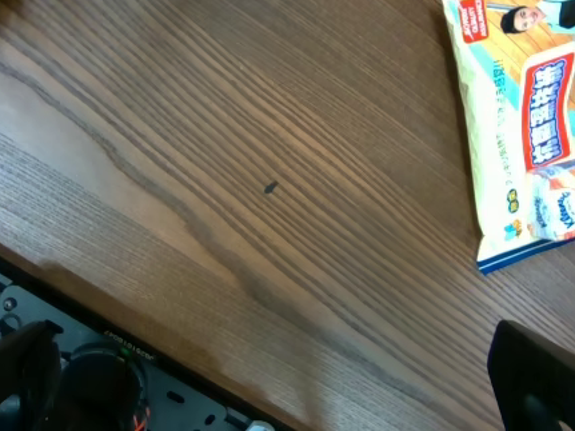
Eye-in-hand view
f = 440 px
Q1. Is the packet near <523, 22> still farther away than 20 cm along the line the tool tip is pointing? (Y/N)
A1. Y

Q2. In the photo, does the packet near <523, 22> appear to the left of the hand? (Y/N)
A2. N

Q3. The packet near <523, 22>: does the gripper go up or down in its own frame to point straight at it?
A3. up

